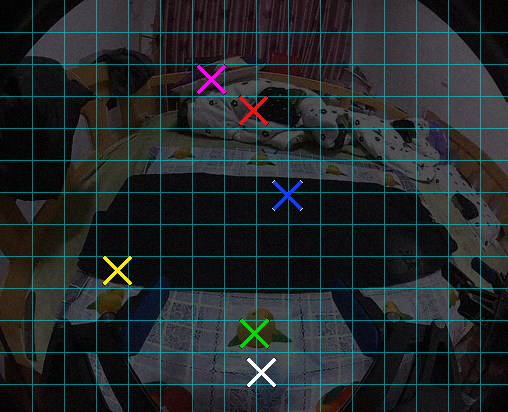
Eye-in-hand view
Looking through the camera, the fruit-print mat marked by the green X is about 242 millimetres away.
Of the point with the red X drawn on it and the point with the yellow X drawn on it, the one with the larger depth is the point with the red X drawn on it.
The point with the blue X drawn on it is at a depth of 466 millimetres.
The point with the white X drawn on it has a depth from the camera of 200 millimetres.
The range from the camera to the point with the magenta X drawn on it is 584 millimetres.
